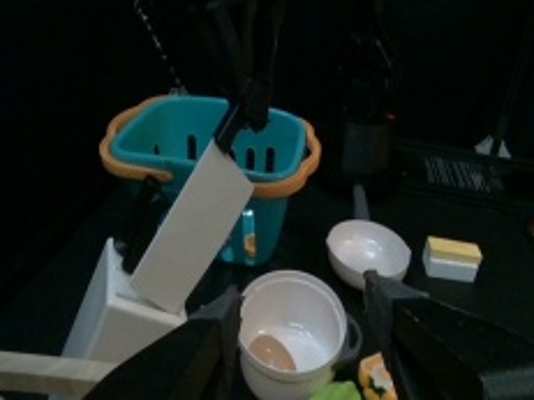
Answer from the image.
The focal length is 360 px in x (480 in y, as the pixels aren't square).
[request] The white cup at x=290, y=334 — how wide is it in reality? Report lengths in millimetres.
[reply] 124
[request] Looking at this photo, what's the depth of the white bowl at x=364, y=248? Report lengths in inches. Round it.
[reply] 23
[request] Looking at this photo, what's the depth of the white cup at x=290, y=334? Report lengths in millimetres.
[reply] 449
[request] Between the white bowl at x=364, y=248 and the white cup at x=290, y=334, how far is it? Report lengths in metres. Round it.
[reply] 0.19
